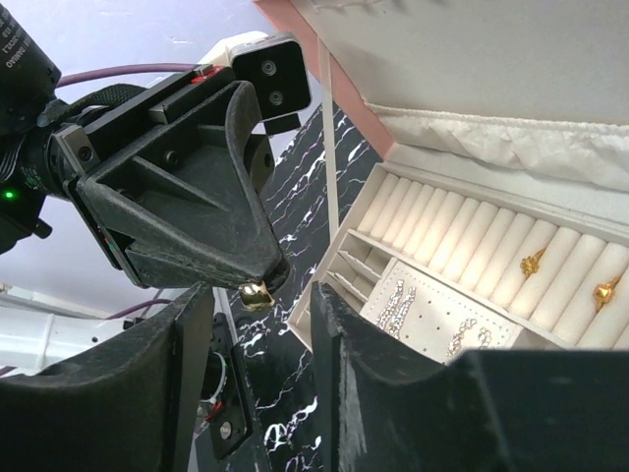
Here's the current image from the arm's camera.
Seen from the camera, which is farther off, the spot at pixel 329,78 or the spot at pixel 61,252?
the spot at pixel 61,252

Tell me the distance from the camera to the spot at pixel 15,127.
20.0 cm

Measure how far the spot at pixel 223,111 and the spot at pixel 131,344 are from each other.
14.4 cm

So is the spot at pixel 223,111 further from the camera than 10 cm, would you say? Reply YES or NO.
YES

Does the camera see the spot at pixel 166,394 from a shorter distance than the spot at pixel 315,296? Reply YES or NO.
YES

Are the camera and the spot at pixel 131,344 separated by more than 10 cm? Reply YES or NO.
NO

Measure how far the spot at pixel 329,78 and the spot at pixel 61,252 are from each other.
61.8 cm

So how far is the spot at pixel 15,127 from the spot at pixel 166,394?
18.9 cm

